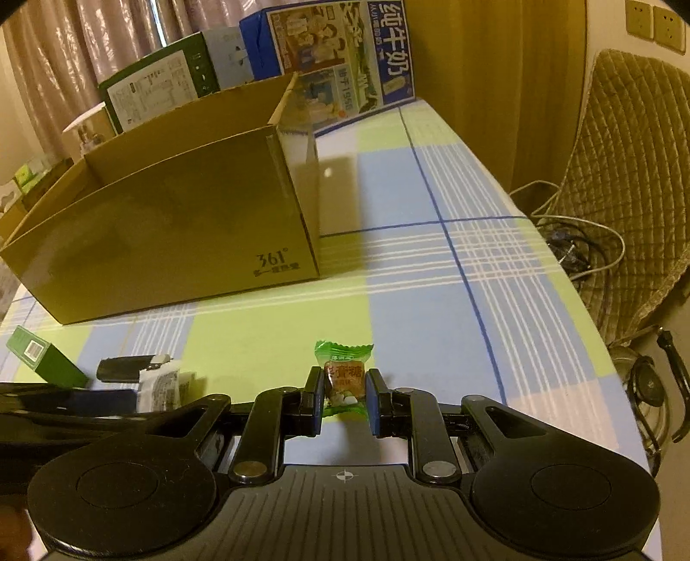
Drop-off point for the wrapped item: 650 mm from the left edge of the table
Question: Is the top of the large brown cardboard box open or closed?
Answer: The top of the large brown cardboard box is open.

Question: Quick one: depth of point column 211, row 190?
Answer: 187 mm

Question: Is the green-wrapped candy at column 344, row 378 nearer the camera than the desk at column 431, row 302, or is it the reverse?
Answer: the green-wrapped candy

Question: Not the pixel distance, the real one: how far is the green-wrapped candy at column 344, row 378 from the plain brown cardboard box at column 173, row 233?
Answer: 163 mm

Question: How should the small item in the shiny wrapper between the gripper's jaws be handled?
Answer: It should be gripped gently so that the wrapper and its contents are not crushed.

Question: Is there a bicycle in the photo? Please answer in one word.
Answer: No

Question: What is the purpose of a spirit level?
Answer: A spirit level is used to check whether a surface is perfectly horizontal or vertical.

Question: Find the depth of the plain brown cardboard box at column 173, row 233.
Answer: 207 mm

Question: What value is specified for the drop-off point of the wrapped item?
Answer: 650 mm

